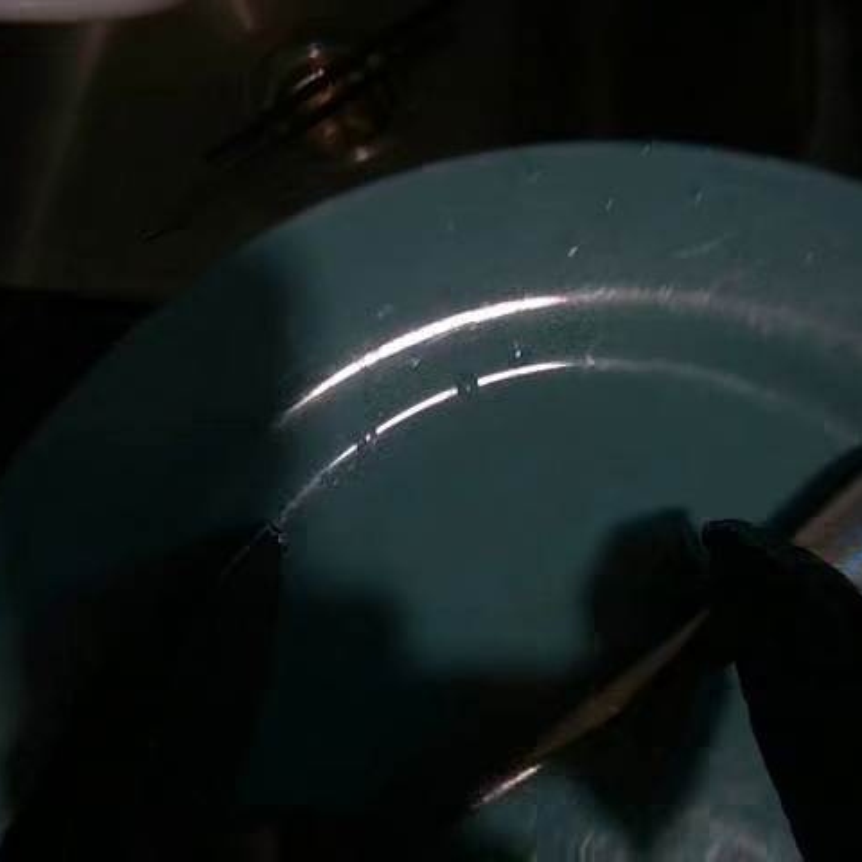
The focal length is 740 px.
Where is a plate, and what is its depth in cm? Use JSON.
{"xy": [500, 358], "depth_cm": 12.5}
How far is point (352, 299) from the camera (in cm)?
11.9
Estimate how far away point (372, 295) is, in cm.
12.0
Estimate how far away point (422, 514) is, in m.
0.117
